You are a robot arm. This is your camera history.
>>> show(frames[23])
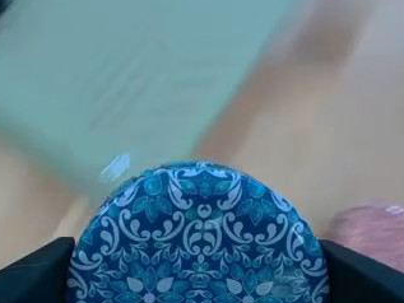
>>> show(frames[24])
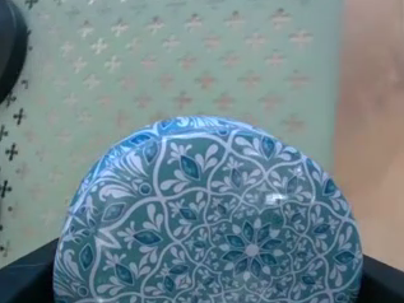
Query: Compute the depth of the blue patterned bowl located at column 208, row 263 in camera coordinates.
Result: Approximately 7.9 centimeters.
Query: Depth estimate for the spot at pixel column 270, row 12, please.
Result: Approximately 15.6 centimeters.
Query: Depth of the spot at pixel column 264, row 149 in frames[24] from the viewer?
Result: Approximately 8.0 centimeters.
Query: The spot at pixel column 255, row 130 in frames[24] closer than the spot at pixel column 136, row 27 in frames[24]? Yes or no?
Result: Yes.
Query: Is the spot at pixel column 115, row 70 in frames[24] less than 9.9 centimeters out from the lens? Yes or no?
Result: No.
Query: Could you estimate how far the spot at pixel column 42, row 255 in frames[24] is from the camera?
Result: Approximately 8.7 centimeters.
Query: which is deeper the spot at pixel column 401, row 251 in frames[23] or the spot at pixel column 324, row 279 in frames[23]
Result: The spot at pixel column 401, row 251 in frames[23].
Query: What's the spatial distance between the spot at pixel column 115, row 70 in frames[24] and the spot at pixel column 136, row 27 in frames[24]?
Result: Approximately 2.0 centimeters.
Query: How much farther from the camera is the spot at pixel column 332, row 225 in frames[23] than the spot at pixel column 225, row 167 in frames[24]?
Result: 24.3 centimeters.
